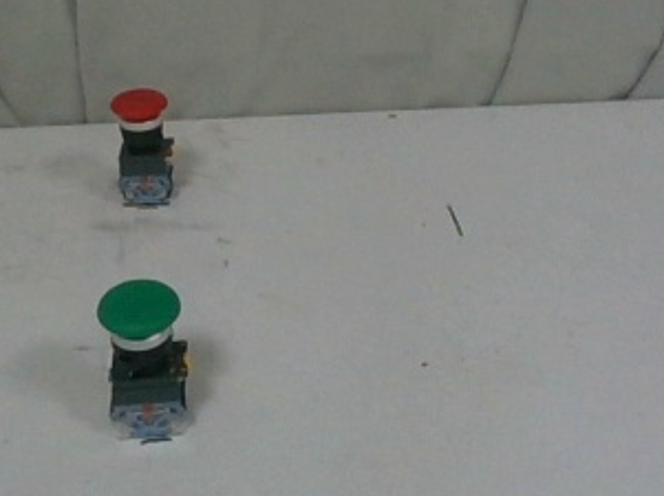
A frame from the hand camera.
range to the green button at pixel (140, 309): 41.2 cm.
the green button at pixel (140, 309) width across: 3.8 cm.
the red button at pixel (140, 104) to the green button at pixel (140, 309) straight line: 20.7 cm.
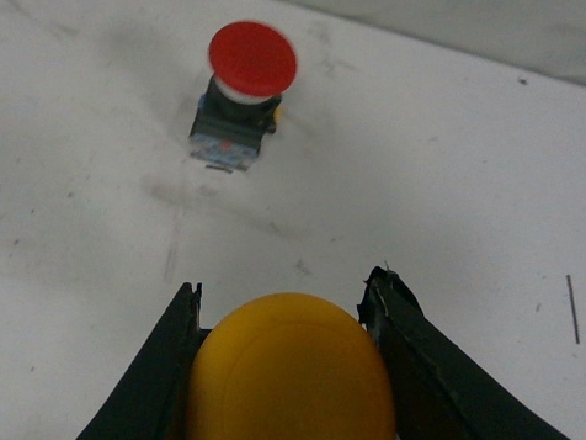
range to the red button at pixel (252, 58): 20.3 cm.
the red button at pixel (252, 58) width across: 3.7 cm.
